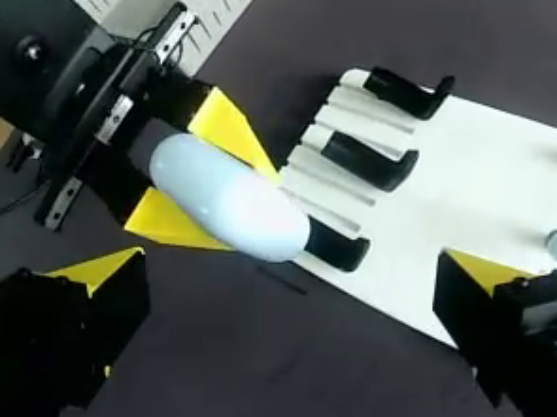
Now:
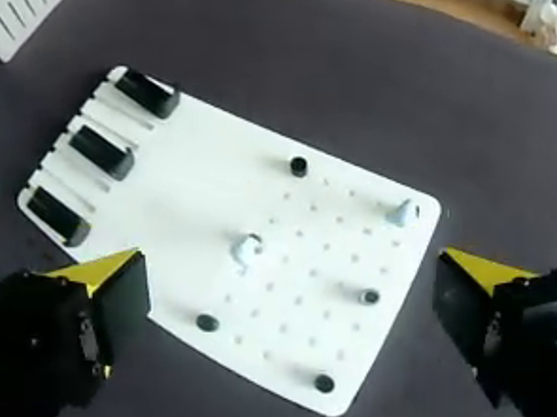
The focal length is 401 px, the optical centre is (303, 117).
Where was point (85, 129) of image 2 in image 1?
[342, 136]
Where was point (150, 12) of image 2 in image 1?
[364, 13]
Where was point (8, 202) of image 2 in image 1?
hidden
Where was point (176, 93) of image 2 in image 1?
[439, 91]
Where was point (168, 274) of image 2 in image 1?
hidden
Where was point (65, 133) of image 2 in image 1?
[300, 145]
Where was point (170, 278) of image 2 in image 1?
hidden
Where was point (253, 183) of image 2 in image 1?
[538, 178]
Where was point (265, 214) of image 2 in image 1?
[556, 207]
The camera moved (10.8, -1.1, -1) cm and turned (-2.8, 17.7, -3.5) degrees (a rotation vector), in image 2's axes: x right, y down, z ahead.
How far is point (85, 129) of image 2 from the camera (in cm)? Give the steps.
In image 1: (342, 136)
Lens distortion: too large to triangulate
Depth: about 27.4 cm
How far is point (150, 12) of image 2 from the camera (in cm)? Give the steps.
In image 1: (364, 13)
Lens distortion: too large to triangulate
Depth: about 38.4 cm
